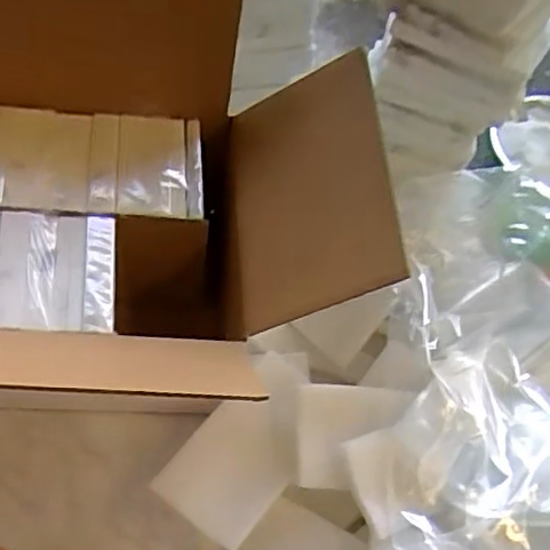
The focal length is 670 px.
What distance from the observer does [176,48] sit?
1.828 feet

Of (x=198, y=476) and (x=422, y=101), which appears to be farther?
(x=422, y=101)

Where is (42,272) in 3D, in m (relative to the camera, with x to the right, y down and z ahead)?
(-0.162, -0.001, 0.462)

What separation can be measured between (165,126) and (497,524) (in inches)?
15.24

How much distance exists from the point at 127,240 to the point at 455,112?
0.879ft

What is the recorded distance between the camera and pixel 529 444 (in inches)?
19.96

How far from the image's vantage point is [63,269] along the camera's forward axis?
47.1 cm

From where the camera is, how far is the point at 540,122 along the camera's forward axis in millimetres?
790

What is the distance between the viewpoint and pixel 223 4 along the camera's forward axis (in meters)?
0.534

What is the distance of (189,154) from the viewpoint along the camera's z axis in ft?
1.801

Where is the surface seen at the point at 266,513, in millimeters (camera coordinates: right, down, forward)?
(-5, 169, 461)

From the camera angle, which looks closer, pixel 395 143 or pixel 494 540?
pixel 494 540

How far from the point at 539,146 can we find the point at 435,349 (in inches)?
12.29

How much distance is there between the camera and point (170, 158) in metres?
0.544

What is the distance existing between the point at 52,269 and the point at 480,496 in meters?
0.336

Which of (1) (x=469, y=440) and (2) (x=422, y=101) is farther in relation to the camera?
(2) (x=422, y=101)

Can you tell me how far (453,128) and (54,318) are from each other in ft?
1.148

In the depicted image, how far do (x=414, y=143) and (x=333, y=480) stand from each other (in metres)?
0.301

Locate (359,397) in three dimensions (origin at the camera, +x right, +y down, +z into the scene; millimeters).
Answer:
(60, 91, 498)

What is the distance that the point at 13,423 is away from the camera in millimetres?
492

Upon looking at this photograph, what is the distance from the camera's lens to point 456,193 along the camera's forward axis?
24.30 inches
